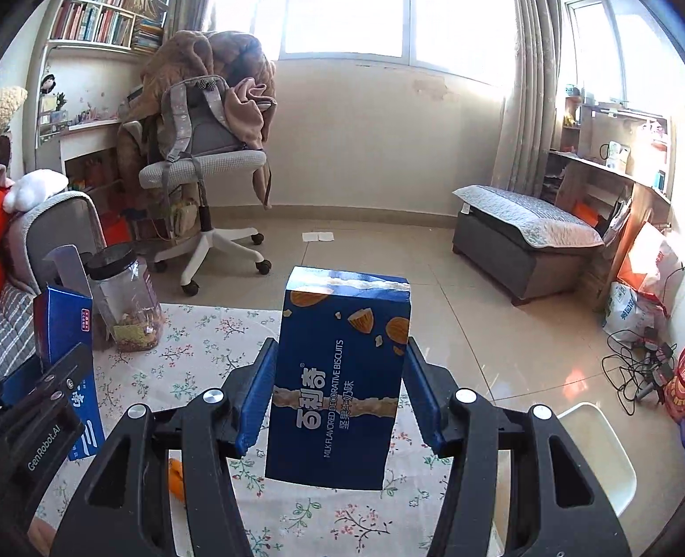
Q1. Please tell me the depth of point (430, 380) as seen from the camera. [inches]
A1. Around 3.4 inches.

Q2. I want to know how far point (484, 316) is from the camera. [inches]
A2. Around 36.2 inches.

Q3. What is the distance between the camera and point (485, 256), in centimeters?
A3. Around 114.7 centimeters.

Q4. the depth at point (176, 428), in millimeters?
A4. Around 62 millimeters.

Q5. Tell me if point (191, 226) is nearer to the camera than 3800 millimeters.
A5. Yep.

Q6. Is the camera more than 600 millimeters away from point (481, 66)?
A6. Yep.

